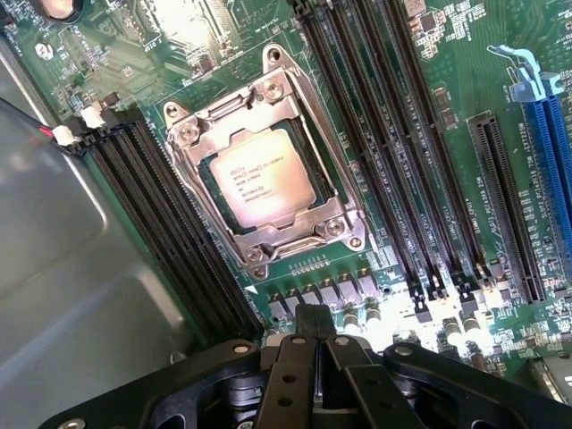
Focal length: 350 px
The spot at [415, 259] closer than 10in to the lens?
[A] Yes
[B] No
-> A
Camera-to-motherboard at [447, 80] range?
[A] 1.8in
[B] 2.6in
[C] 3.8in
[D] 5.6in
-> D
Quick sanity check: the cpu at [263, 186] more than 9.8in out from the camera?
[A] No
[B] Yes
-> A
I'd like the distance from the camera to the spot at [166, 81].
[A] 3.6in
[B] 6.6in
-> B
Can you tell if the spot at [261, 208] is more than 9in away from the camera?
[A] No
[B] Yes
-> A
